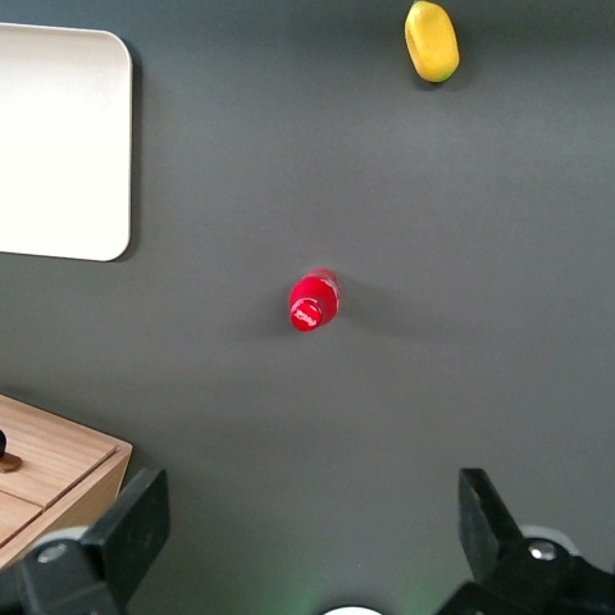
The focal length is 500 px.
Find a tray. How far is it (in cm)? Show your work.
Pixel: (27, 103)
Endpoints: (25, 253), (27, 26)
Size in pixels = √((27 − 25)² + (253 − 26)²) = 227 px
True size ≈ 26.7 cm
Distance from the camera = focal length × true size / size in pixels = 500 × 26.7 / 227 = 58.8 cm
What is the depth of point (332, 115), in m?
0.58
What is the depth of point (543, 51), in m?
0.56
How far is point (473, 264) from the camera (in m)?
0.60
